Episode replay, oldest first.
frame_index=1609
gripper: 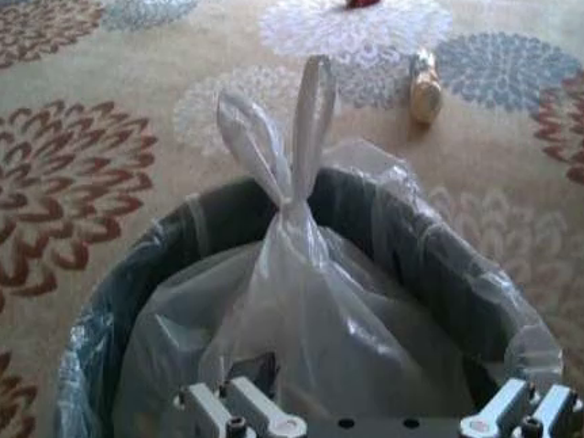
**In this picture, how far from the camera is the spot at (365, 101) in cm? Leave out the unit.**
94.3

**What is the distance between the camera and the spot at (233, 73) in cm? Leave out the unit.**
109.8

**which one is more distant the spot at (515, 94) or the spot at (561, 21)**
spot at (561, 21)

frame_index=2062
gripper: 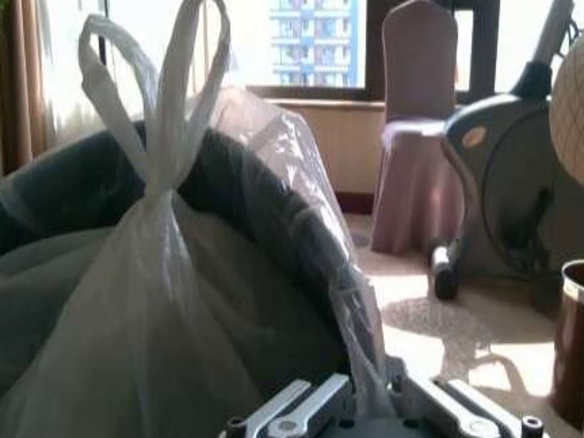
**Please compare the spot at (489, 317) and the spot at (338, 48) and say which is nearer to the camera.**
spot at (489, 317)

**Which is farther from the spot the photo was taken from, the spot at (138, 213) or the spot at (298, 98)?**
spot at (298, 98)

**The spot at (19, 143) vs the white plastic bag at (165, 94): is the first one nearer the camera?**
Nope

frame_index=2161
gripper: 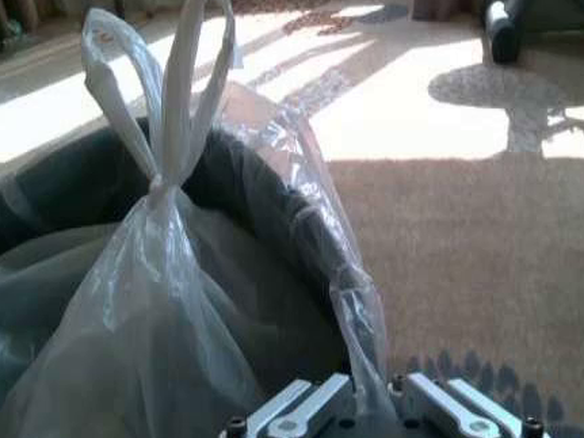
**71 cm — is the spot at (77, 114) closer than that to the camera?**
Nope

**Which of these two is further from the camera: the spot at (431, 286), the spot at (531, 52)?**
spot at (531, 52)

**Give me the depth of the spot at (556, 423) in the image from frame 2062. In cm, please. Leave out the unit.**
94.3

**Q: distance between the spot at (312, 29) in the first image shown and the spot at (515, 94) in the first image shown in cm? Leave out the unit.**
58.7

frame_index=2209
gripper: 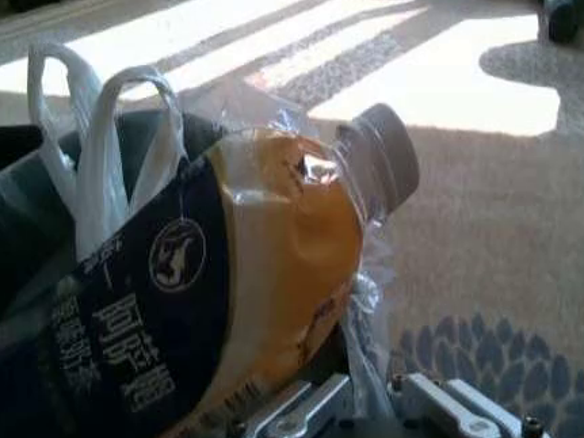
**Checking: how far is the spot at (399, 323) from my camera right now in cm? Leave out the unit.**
66.0

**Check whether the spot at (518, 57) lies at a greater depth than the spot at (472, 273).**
Yep

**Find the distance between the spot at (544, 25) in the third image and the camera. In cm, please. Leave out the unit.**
133.8

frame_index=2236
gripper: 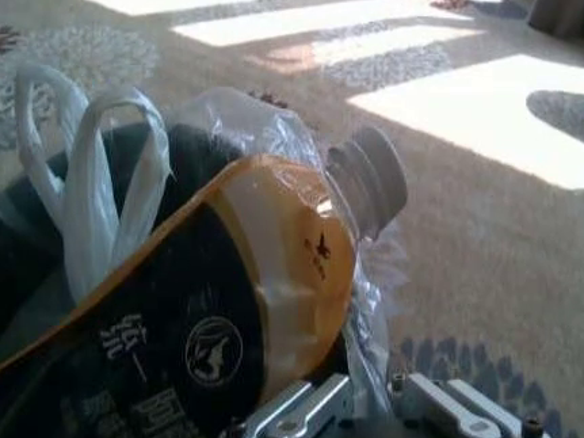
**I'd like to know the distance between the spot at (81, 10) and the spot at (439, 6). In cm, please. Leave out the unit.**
126.6

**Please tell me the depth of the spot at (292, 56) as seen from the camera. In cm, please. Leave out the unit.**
131.3

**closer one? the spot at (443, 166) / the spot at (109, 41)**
spot at (443, 166)

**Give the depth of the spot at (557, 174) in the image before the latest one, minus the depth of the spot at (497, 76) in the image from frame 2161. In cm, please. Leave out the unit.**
-39.5

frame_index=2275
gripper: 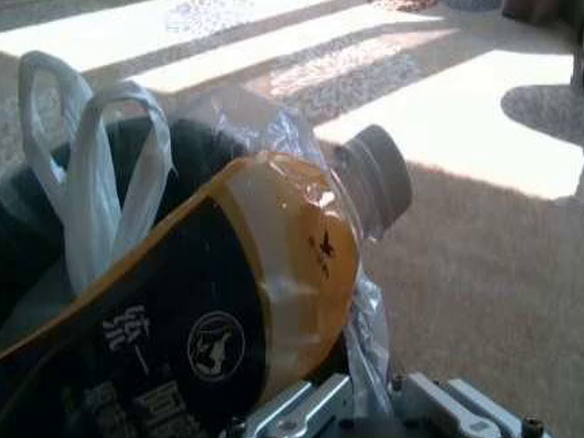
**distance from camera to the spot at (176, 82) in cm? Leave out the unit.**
132.4

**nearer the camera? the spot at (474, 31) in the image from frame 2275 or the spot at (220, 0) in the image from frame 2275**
spot at (474, 31) in the image from frame 2275

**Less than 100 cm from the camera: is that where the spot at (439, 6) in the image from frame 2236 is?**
Nope

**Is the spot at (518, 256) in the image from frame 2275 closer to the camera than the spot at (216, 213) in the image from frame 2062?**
Nope

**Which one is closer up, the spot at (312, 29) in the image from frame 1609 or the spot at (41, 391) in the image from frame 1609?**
spot at (41, 391) in the image from frame 1609

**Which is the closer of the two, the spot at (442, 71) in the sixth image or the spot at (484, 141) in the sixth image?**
spot at (484, 141) in the sixth image

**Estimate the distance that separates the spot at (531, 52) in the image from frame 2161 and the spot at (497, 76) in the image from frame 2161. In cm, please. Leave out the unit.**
19.1

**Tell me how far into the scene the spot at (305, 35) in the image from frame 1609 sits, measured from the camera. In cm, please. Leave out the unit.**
122.8

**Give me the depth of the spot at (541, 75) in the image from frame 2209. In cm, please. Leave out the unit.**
111.0

